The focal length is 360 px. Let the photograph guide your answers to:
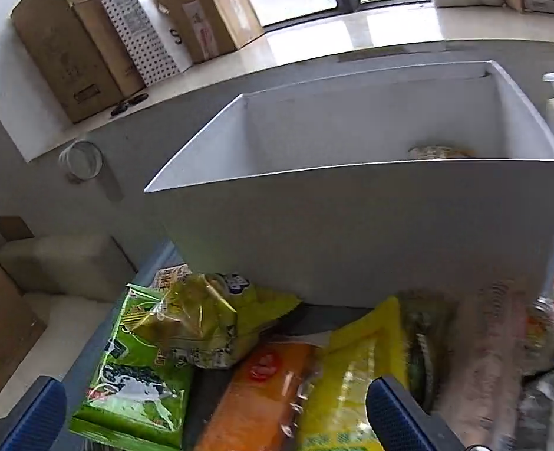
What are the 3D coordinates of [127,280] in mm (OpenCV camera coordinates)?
(-384, 137, 871)

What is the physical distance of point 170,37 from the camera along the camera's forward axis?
2.478 ft

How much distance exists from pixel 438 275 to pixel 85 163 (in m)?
0.64

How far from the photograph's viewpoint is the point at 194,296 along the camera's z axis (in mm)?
243

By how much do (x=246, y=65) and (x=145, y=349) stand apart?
45.7 cm

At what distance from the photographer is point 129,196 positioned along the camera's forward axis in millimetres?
713

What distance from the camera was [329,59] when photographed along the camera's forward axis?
42.7 cm

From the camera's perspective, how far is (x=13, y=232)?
3.380 feet

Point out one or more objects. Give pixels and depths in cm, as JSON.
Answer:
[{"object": "pale long packet", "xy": [485, 369], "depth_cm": 15.6}]

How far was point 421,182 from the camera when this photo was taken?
187 mm

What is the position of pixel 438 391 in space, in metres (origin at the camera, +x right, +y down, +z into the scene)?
(0.090, 0.082, 0.164)

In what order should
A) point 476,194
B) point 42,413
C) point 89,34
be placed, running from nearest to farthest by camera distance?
1. point 42,413
2. point 476,194
3. point 89,34

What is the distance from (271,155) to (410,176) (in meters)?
0.28

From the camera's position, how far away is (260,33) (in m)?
0.89

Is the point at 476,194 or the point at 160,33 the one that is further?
the point at 160,33

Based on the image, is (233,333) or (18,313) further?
(18,313)

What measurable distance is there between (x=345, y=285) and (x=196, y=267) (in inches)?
5.18

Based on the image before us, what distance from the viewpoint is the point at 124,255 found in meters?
0.86
